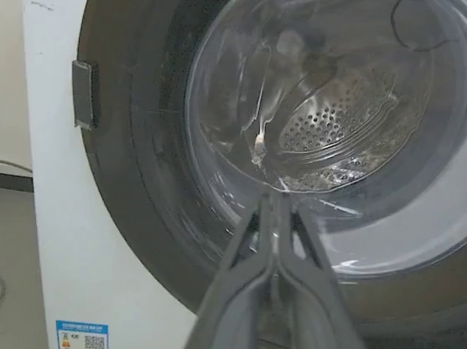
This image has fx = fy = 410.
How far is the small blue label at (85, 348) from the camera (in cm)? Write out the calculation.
True span ≈ 7.1 cm
Opposite edges: (58, 348), (107, 348)
Apparent span = 107 − 58 = 49 px
Distance = focal length × true span / apparent span = 410 × 7.1 / 49 = 59.4 cm
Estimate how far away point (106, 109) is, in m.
0.388
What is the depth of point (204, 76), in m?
0.434
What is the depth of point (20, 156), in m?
1.015
